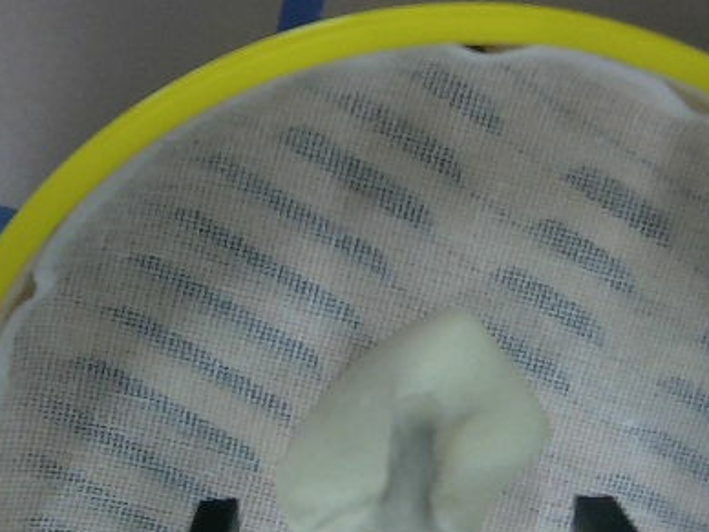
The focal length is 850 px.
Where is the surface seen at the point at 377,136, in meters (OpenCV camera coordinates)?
(0.005, -0.030, 0.197)

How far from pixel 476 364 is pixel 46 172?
0.386ft

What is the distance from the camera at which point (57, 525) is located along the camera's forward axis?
0.200 metres

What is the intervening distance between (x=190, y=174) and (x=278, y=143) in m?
0.022

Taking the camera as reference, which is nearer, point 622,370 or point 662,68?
point 662,68

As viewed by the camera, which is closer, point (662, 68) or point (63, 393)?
point (662, 68)

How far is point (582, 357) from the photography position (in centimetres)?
20.8

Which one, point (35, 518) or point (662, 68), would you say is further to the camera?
point (35, 518)

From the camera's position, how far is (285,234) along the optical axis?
0.199 metres

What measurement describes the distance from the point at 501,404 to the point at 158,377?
81 mm

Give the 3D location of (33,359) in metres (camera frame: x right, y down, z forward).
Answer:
(-0.073, 0.021, 0.193)

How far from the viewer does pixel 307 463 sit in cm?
20.4

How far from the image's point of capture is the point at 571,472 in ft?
0.700

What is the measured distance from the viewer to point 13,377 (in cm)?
19.2

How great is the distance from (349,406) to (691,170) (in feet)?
0.322

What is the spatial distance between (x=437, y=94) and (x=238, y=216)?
5.4 centimetres

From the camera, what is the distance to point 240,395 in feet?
0.670

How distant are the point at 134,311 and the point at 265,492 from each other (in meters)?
0.055

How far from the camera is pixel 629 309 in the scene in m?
0.207

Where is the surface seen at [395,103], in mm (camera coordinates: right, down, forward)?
(10, -38, 195)

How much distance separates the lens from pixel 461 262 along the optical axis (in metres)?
0.204
